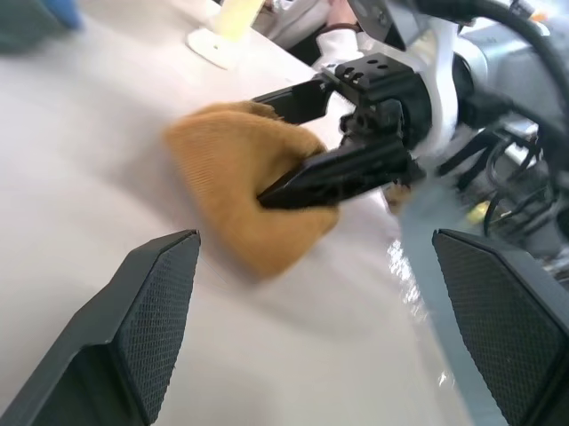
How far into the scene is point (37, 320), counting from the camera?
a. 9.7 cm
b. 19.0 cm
a. 9.7 cm
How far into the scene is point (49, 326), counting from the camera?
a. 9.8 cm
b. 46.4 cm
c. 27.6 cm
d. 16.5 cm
a. 9.8 cm
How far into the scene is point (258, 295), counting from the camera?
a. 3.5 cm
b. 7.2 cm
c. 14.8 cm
c. 14.8 cm
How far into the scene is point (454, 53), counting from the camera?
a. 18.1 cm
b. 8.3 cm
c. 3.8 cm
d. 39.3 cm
a. 18.1 cm
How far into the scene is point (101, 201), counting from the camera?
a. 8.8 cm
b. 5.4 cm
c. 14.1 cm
c. 14.1 cm
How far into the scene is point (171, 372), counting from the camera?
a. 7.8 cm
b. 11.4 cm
a. 7.8 cm
